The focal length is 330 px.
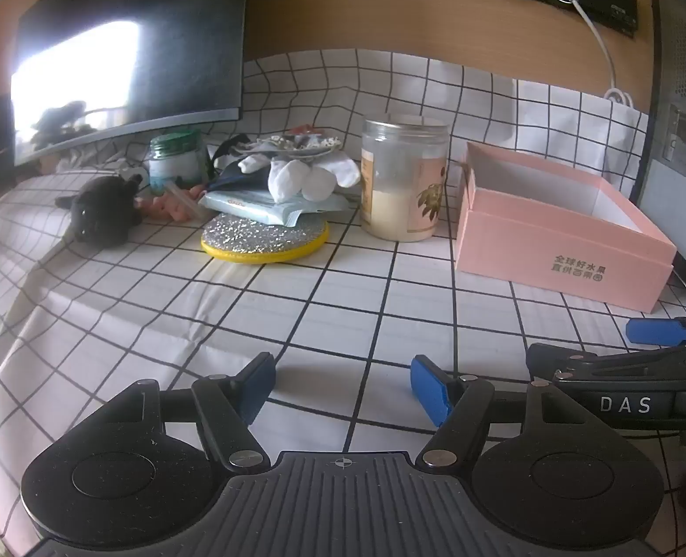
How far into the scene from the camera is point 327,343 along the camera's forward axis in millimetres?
180

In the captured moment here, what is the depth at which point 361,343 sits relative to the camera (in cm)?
18.1

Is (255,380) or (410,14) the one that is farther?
(410,14)

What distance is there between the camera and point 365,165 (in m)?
0.255

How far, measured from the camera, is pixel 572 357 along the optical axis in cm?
12.2

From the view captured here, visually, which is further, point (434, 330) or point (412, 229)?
point (412, 229)

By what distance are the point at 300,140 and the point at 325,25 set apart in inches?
8.30

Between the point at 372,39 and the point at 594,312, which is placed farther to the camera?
the point at 372,39

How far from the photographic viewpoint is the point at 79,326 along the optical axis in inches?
7.06

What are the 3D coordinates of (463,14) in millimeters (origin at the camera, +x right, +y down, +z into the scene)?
(161, -353, 311)

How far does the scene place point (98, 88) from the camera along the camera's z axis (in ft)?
1.167

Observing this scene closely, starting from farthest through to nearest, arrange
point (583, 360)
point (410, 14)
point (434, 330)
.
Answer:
point (410, 14)
point (434, 330)
point (583, 360)

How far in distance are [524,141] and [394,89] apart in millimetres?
186

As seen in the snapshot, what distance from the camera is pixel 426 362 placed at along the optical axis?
13.0 cm

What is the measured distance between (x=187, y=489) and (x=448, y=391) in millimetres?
83

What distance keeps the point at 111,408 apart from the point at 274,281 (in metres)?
0.164

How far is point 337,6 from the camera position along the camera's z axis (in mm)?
344

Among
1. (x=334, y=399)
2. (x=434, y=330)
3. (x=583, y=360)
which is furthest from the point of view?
(x=434, y=330)

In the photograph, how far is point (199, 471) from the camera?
0.170 feet

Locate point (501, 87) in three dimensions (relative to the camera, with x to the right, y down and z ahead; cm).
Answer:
(20.8, -25.1, 34.4)

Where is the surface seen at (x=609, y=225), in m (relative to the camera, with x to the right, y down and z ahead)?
(0.190, -0.039, 0.175)

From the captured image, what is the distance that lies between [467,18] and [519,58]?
0.088 meters

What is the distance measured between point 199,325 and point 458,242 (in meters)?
0.196
